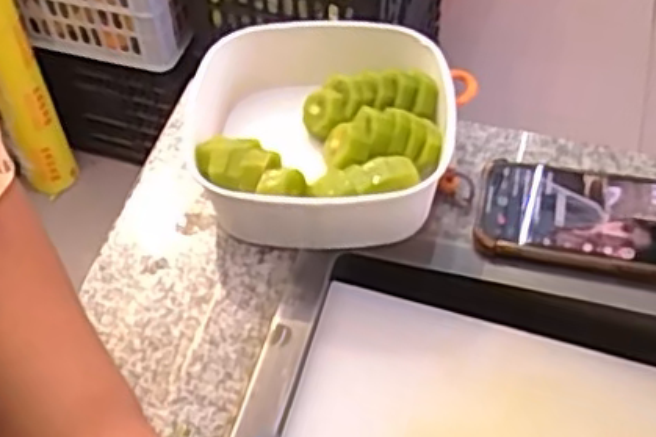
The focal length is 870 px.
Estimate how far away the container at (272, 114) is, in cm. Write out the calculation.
Opposite edges: (188, 132), (456, 132)
True size ≈ 18.6 cm
Size in pixels = 456 - 188 = 268 px
Depth = focal length * true size / size in pixels = 870 * 18.6 / 268 = 60.4 cm
